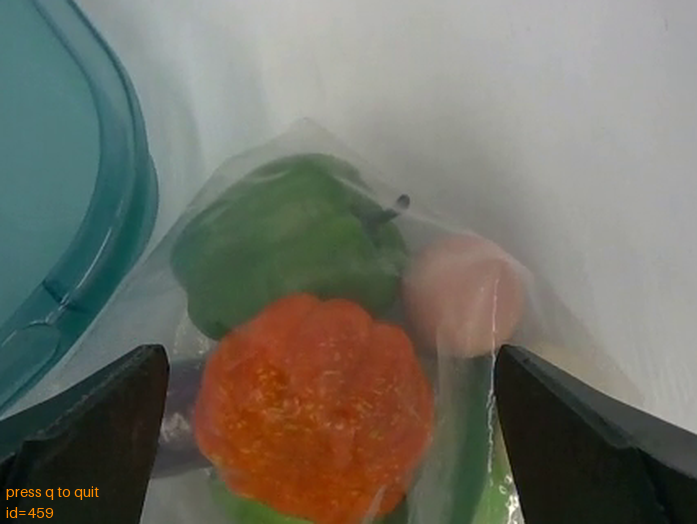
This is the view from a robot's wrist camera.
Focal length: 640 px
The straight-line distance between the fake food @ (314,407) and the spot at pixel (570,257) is 15 cm.
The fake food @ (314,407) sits 20 cm from the camera.
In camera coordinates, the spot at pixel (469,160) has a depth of 30 cm.
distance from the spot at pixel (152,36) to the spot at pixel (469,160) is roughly 18 cm
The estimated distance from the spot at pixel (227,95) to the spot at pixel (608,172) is 19 cm.
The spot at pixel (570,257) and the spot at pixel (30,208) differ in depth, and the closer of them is the spot at pixel (570,257).
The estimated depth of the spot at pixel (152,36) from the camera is 34 cm.
